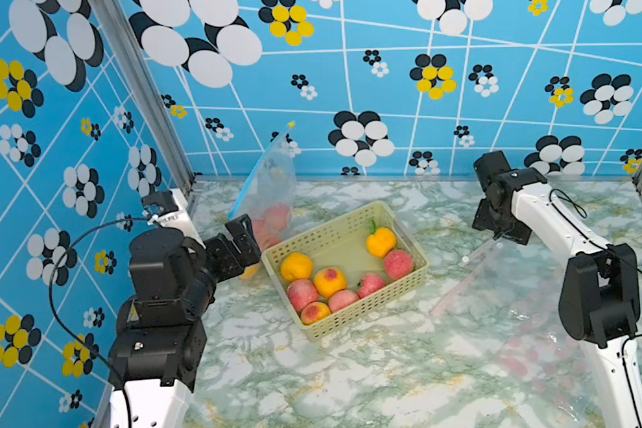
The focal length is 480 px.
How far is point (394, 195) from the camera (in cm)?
119.6
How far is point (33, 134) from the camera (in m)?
0.743
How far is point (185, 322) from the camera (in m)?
0.531
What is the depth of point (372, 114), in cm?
112.5
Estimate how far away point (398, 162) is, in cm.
125.4
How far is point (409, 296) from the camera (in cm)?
100.9
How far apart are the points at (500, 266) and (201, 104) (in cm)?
76.9
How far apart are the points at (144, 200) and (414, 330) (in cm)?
56.9
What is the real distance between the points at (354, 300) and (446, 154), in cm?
49.0
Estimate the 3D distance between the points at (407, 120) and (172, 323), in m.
0.763
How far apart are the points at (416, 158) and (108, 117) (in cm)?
69.2
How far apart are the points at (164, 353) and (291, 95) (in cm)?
73.0
